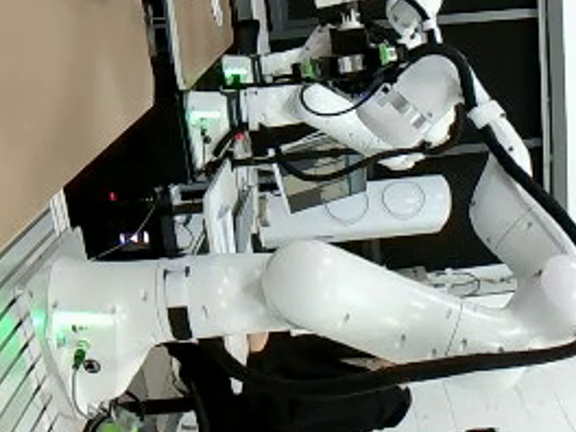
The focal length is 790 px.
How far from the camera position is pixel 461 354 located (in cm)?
96.0

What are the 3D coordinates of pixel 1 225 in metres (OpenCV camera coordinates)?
(-0.216, 0.007, 0.568)

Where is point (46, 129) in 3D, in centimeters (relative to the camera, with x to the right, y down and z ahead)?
(-21.7, -7.6, 68.4)

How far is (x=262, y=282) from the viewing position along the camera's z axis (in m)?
0.99

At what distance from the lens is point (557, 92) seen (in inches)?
185.46

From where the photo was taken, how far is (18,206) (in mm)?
604

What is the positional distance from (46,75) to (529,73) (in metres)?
4.63

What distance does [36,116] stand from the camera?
0.66 meters

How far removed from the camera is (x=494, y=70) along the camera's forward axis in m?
4.91

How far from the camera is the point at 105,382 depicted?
3.348 ft

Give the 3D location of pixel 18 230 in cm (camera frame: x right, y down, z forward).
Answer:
(-21.3, 1.1, 59.9)

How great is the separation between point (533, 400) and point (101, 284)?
3.62 m

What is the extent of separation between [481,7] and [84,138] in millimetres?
4415

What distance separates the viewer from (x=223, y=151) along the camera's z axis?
225.8 centimetres

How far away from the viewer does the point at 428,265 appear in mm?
5337
